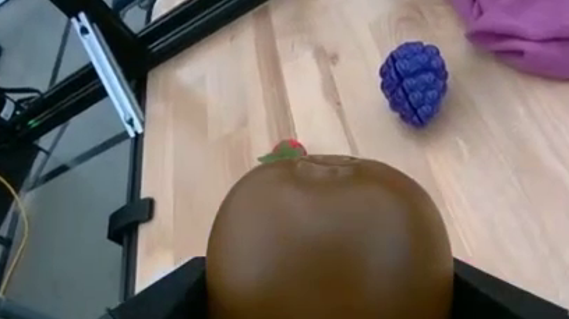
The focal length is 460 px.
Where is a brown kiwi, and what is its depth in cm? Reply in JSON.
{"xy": [327, 297], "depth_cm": 8.2}
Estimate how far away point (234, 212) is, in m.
0.093
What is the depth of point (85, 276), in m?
1.811
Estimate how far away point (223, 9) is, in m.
0.564
